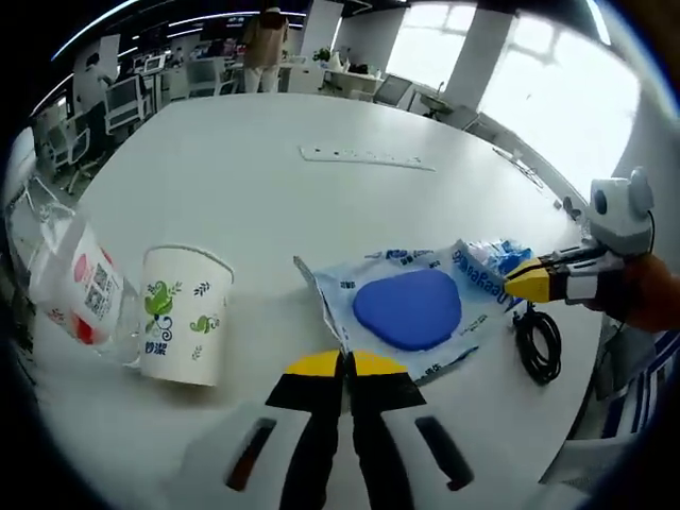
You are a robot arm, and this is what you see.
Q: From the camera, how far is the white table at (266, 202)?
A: Approx. 24.8 cm
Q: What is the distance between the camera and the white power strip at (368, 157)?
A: Approx. 38.8 cm
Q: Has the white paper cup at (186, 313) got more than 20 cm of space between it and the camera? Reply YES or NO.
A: NO
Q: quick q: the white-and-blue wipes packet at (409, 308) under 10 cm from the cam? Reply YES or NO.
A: NO
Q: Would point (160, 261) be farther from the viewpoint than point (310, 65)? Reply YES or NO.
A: NO
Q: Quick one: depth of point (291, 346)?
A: Approx. 15.3 cm
